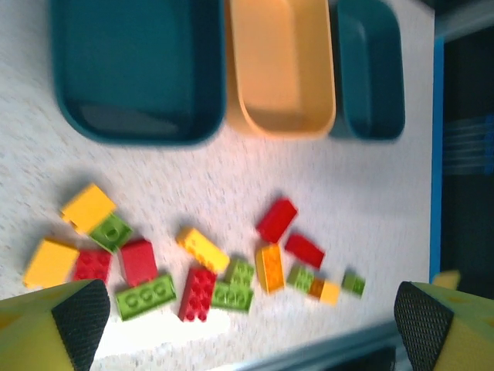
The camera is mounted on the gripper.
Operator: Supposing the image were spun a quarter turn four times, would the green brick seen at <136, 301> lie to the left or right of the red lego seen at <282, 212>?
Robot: Left
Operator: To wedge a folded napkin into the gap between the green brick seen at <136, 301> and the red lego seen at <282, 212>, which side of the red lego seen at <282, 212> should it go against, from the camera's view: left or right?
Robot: Left
